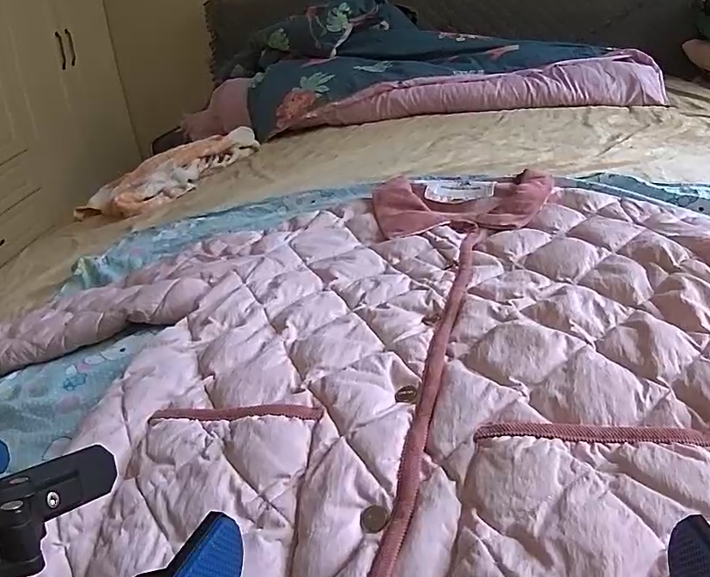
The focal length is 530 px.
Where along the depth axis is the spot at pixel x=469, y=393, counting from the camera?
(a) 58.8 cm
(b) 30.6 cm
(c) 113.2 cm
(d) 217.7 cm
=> b
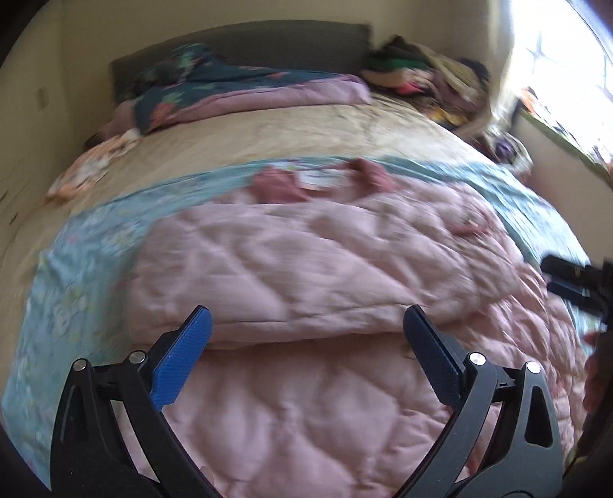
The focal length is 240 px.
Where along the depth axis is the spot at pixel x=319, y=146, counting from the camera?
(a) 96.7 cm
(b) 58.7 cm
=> b
